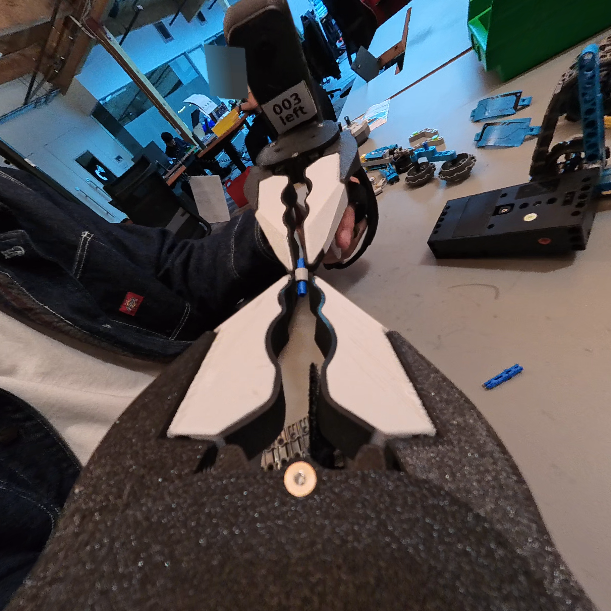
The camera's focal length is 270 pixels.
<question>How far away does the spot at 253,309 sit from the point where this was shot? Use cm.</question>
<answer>10.6 centimeters.</answer>
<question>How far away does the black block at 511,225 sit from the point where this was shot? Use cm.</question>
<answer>20.8 centimeters.</answer>
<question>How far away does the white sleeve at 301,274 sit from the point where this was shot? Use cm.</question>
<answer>14.3 centimeters.</answer>
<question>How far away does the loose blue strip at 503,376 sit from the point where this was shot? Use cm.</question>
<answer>17.5 centimeters.</answer>
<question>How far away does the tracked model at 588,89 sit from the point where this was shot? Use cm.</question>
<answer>16.9 centimeters.</answer>
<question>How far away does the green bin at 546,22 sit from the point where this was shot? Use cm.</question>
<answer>33.9 centimeters.</answer>
